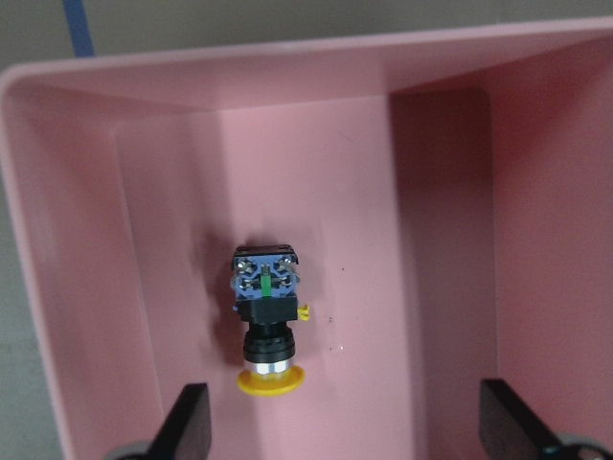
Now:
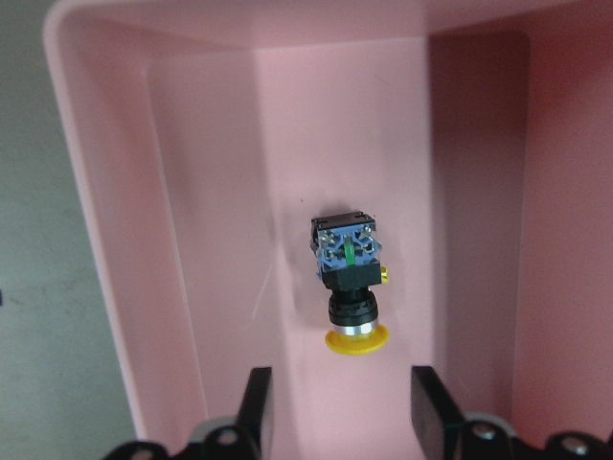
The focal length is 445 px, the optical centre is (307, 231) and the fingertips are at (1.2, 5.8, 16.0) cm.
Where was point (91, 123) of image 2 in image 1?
[37, 180]
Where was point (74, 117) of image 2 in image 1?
[15, 175]
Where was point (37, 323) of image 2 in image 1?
[2, 382]
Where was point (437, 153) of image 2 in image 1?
[403, 206]
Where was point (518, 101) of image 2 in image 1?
[483, 153]
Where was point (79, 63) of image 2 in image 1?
[26, 127]
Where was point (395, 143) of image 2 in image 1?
[359, 195]
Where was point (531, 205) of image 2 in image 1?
[503, 256]
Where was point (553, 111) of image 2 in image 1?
[517, 160]
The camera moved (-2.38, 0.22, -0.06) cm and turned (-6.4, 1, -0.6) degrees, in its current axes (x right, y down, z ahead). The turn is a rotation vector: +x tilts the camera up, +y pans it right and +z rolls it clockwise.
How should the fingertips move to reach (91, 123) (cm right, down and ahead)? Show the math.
Same point in image 1: (37, 180)
Lens distortion: small
Corrected for the turn = (37, 180) rotated by (6.4, -1, 0.6) degrees = (22, 125)
Disparity in x = 22 − 91 = -69 px
Pixels from centre = 22 − 307 = -285 px
Depth = (focal length × move right − pixels from centre × move ahead) ÷ disparity = (445 × (-2.38) − (-285) × (-0.06)) ÷ (-69) = (-1059.1 − 17.1) ÷ (-69) = -1076.2 ÷ (-69) = 15.6 cm
Right of the camera = (x − centre x) × depth ÷ focal length = (91 − 307) × 15.6 ÷ 445 = -7.6 cm
Down from the camera = (y − centre y) × depth ÷ focal length = (123 − 231) × 15.6 ÷ 445 = -3.8 cm
Offset = (right, down, depth) − fingertips = (-7.6, -3.8, 15.6) − (1.2, 5.8, 16.0) = (-8.8, -9.6, -0.4) cm
Between the fingers? no
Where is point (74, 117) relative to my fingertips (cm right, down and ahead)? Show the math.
Same point in image 1: (15, 175)
Lens distortion: small
Corrected for the turn = (15, 175) rotated by (6.4, -1, 0.6) degrees = (-2, 119)
Disparity in x = -2 − 74 = -76 px
Pixels from centre = -2 − 307 = -309 px
Depth = (focal length × move right − pixels from centre × move ahead) ÷ disparity = (445 × (-2.38) − (-309) × (-0.06)) ÷ (-76) = (-1059.1 − 18.54) ÷ (-76) = -1077.64 ÷ (-76) = 14.2 cm
Right of the camera = (x − centre x) × depth ÷ focal length = (74 − 307) × 14.2 ÷ 445 = -7.4 cm
Down from the camera = (y − centre y) × depth ÷ focal length = (117 − 231) × 14.2 ÷ 445 = -3.6 cm
Offset = (right, down, depth) − fingertips = (-7.4, -3.6, 14.2) − (1.2, 5.8, 16.0) = (-8.6, -9.4, -1.8) cm
Between the fingers? no
